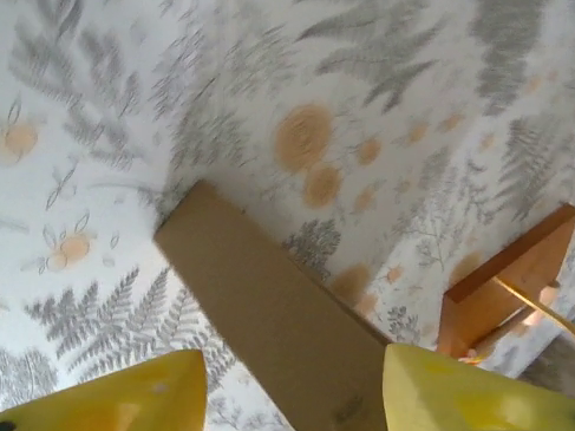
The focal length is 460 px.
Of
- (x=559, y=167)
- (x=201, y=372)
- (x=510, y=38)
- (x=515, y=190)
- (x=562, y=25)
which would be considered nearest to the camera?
(x=201, y=372)

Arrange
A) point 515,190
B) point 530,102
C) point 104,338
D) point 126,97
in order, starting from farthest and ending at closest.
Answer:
point 515,190, point 530,102, point 104,338, point 126,97

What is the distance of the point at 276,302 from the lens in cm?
18.1

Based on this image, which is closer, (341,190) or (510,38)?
(341,190)

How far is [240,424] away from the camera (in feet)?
1.227

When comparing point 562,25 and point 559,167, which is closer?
point 562,25

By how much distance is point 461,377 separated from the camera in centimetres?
7.6

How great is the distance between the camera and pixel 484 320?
527 mm

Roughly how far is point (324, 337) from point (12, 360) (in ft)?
0.529

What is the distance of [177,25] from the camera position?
188 mm

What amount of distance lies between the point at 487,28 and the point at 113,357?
0.311 metres

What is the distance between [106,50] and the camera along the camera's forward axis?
178 millimetres

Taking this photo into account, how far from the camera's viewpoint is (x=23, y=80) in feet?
0.547

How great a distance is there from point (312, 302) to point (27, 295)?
134 mm

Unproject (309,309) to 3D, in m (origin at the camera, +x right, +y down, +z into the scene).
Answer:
(0.008, 0.035, 0.173)

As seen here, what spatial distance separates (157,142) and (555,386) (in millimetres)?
920

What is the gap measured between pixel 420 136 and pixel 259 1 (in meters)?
0.162

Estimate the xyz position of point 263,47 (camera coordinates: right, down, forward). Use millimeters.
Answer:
(-11, -79, 216)

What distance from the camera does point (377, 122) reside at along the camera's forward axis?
0.940 ft

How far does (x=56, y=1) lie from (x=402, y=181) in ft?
0.803

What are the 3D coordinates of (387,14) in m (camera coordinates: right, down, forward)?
(0.055, -0.110, 0.248)

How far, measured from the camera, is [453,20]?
0.279 metres

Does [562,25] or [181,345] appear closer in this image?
[181,345]
